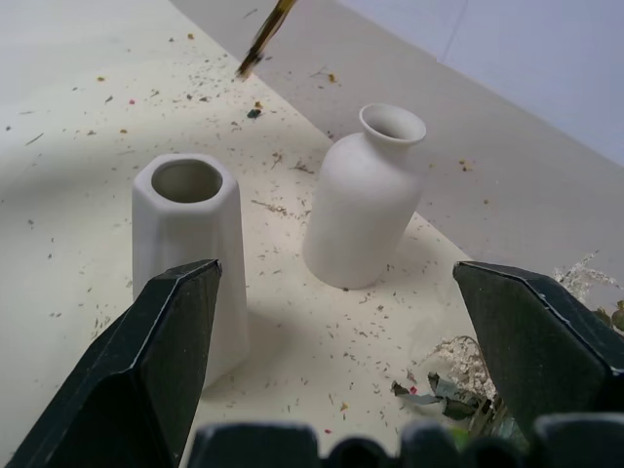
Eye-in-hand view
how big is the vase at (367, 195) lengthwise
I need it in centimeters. close to 14.4 centimeters
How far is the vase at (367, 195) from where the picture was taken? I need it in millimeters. 256 millimeters, roughly.
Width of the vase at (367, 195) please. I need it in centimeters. Probably around 6.9 centimeters.
